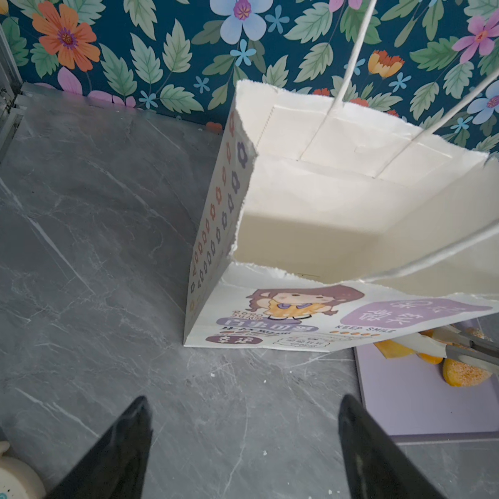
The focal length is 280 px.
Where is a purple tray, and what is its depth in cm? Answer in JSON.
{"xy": [426, 411], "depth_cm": 41.2}
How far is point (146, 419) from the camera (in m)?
0.088
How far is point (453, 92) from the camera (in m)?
0.510
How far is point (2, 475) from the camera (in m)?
0.238
